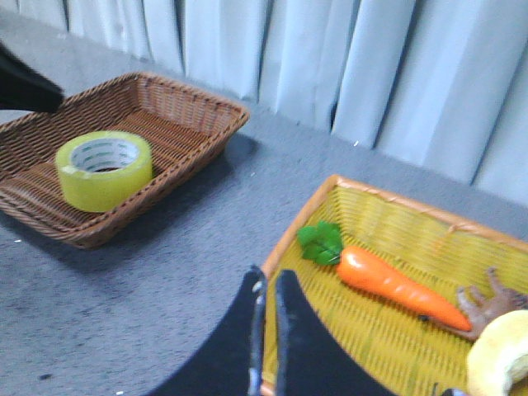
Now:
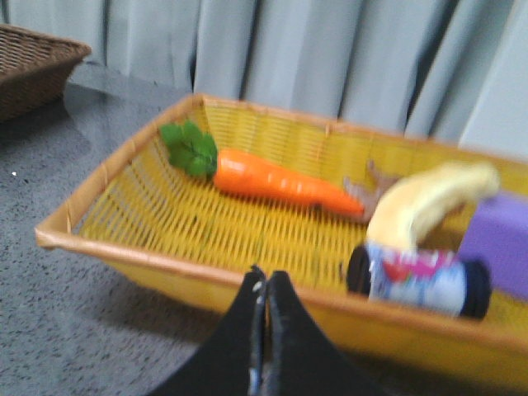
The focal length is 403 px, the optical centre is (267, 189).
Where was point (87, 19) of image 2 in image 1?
[246, 64]
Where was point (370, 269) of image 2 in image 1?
out of view
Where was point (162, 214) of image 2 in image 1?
hidden
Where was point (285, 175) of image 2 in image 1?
[401, 281]
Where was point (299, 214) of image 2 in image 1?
[407, 318]
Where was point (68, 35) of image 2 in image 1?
[230, 75]
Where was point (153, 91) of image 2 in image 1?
[296, 136]
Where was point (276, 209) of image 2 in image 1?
[388, 307]
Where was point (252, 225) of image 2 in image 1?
[364, 325]
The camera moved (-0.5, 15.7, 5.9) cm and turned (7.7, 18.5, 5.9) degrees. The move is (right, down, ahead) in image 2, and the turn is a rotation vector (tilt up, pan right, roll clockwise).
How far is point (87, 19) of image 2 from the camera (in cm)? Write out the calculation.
In image 1: (246, 64)
Lens distortion: small
Corrected for the turn = (246, 64) rotated by (-7.7, -18.5, -5.9) degrees = (100, 124)
Disparity in y = 124 - 19 = 105 px
Pixels from centre = 124 - 189 = -65 px
Depth = (focal length · move down - pixels from centre · move ahead) / disparity = (403 · 15.7 - (-65) · 5.9) / 105 = (6327.1 - (-383.5)) / 105 = 6710.6 / 105 = 63.9 cm
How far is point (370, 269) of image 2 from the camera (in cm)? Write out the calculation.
In image 1: out of view, so can't triangulate
Depth by eye ≈ 24.9 cm
